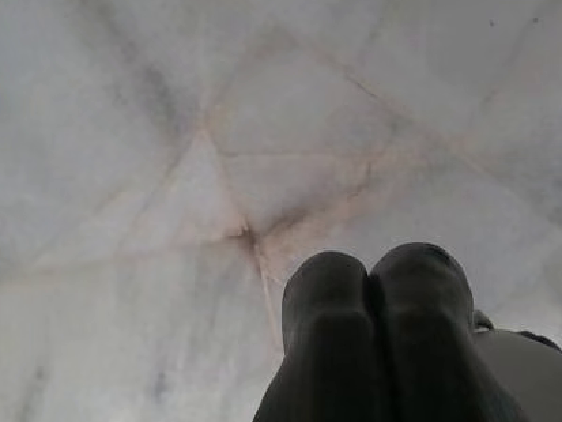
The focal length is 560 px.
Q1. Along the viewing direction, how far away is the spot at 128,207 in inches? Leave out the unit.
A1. 26.1

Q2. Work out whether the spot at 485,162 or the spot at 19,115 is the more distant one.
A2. spot at 19,115

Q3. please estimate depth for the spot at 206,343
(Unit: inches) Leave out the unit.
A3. 25.5

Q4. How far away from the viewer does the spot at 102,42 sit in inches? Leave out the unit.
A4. 26.3

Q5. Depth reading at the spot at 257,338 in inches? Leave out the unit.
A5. 25.0

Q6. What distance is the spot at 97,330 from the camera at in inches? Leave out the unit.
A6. 26.5

